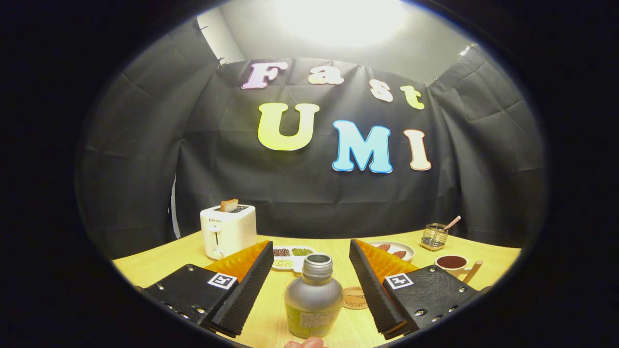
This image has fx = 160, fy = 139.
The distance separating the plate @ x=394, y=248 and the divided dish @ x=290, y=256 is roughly 35 cm.
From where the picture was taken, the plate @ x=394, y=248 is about 45 cm away.
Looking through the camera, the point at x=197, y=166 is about 62 cm away.
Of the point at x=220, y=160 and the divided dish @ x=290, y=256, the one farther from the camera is the point at x=220, y=160.
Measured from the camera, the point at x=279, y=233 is 66 cm away.
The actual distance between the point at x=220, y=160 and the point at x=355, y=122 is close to 70 cm.
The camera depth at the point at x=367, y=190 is 71 cm.
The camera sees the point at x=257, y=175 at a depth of 66 cm.
